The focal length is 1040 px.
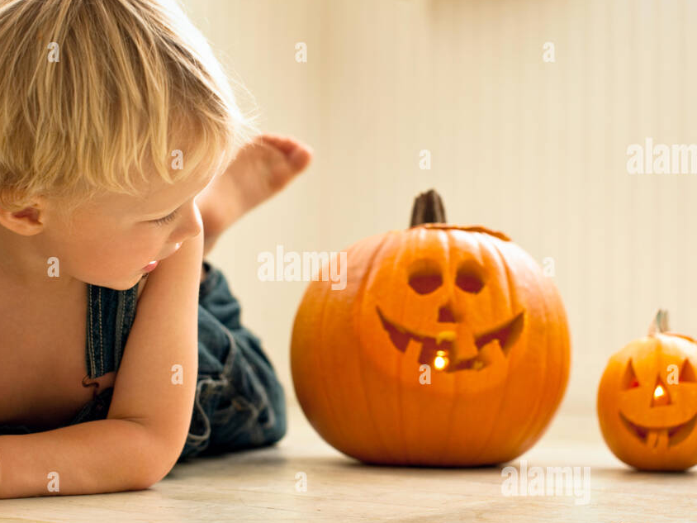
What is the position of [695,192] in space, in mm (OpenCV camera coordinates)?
(733, -146, 2239)

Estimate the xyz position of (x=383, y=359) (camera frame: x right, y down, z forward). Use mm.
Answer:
(40, 113, 1193)

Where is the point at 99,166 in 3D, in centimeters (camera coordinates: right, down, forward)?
(-18, -7, 76)

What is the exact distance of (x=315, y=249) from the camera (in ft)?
8.89

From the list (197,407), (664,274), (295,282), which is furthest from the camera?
(295,282)

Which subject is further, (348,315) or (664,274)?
(664,274)

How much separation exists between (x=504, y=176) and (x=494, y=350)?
4.27ft

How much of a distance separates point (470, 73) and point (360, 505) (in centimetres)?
178

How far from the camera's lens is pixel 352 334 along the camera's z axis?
1.21 metres

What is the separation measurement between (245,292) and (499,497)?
165 cm

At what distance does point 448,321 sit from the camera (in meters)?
1.20

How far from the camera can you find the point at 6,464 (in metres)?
0.82

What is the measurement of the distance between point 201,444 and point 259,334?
1.45 metres

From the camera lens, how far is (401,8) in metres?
2.60

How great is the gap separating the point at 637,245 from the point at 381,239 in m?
1.16

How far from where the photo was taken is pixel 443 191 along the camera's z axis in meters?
2.53

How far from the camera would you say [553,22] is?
2.40m

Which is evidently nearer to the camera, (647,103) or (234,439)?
(234,439)

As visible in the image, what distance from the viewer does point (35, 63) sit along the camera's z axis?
76cm

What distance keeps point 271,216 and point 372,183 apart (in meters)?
0.27

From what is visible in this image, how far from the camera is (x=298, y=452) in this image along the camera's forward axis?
1.42 meters

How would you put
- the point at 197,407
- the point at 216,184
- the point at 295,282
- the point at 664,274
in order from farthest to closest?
the point at 295,282 > the point at 664,274 > the point at 216,184 > the point at 197,407
